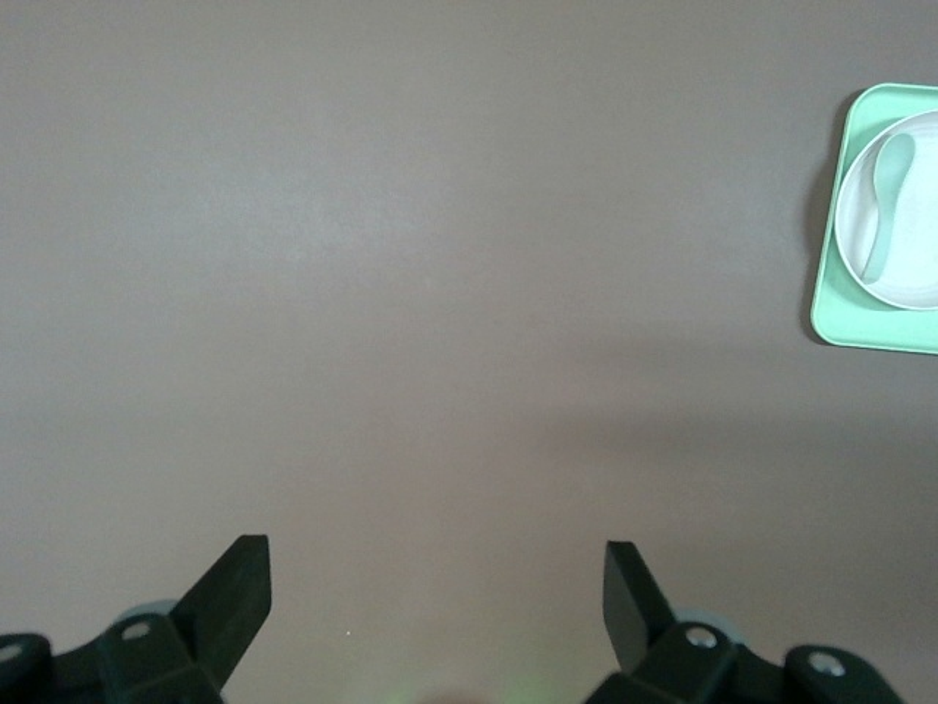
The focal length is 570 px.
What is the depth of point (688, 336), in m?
0.619
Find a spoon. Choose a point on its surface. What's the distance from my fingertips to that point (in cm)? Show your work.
Where the fingertips would meet: at (437, 573), depth ≈ 16.4 cm
Spoon: at (883, 198), depth ≈ 57.0 cm
Ahead = object depth - fingertip depth = 57.0 - 16.4 = 40.6 cm
Right of the fingertips ≈ 42.5 cm
Down from the fingertips ≈ -22.4 cm
Distance = √(ahead² + right² + down²) = √(40.6² + 42.5² + (-22.4)²) = 62.9 cm
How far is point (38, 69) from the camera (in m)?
0.599
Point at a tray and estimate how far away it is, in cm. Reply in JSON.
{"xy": [839, 314], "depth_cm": 60.4}
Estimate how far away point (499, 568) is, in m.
0.665
